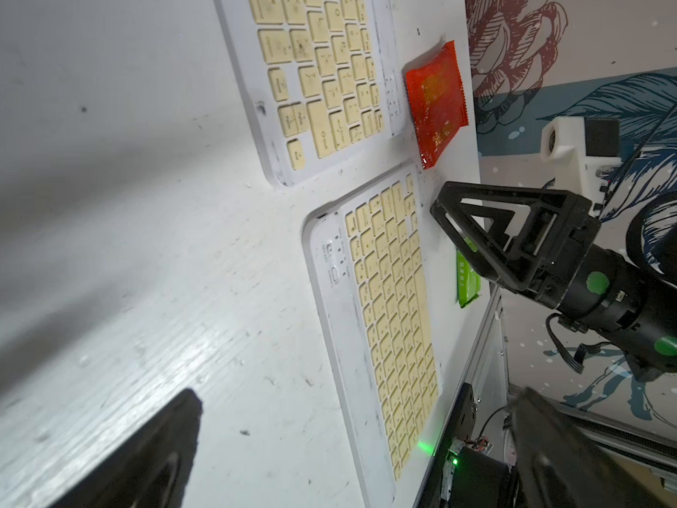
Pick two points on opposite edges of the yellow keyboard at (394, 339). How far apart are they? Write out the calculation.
Actual span: about 23.6 cm
Edges: (378, 193), (408, 456)
Span in the image = sqrt((408 - 378)^2 + (456 - 193)^2) = 265 px
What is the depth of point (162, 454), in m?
0.08
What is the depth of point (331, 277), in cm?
20.4
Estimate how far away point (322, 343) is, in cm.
20.2
